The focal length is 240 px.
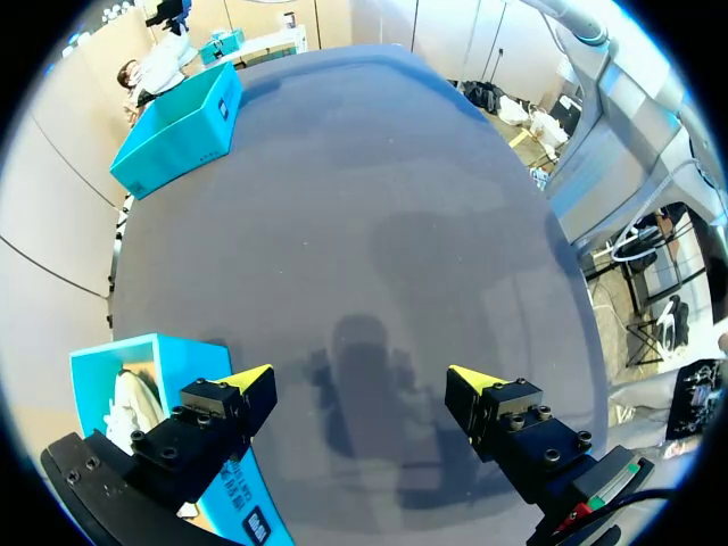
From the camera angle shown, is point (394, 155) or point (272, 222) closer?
point (272, 222)

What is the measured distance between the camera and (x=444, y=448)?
253 millimetres

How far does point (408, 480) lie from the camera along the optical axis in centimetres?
23.8

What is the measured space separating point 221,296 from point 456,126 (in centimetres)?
59.1

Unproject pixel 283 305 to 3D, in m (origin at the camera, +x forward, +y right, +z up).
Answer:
(0.317, -0.107, -0.037)

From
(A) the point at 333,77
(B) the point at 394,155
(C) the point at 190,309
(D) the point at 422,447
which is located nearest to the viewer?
(D) the point at 422,447

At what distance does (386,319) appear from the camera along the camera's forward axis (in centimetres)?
31.2

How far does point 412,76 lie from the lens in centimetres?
54.2

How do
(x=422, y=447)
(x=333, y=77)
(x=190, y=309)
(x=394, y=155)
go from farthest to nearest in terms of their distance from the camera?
(x=333, y=77) → (x=394, y=155) → (x=190, y=309) → (x=422, y=447)

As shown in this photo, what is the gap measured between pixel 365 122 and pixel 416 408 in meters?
0.539

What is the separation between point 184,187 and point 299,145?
276mm

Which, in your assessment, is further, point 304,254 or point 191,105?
point 191,105

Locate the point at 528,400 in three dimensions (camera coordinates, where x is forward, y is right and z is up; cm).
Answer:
(6.4, 6.1, -4.5)

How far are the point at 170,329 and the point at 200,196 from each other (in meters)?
0.265

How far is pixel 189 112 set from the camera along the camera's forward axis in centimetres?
42.9

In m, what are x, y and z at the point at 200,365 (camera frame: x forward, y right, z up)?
(0.222, -0.189, -0.102)

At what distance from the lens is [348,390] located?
0.282 meters

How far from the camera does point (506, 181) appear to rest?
1.293ft

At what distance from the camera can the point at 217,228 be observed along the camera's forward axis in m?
0.360

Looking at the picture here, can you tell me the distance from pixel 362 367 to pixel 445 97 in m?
0.691

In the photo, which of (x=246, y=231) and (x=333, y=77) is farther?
(x=333, y=77)

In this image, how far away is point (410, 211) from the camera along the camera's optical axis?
365 millimetres

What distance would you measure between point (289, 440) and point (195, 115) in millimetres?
573
